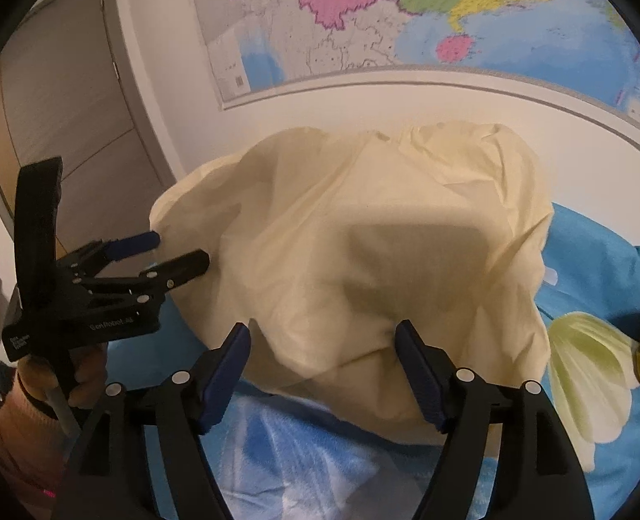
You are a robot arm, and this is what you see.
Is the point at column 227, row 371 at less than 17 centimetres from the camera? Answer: yes
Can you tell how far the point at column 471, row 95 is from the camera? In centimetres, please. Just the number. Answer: 17.3
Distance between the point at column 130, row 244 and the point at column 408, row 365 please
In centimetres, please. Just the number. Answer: 16.6
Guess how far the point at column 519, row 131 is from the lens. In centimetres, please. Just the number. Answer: 15.9
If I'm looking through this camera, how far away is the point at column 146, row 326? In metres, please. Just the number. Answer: 0.117
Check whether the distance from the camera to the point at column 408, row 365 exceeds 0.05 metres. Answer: yes
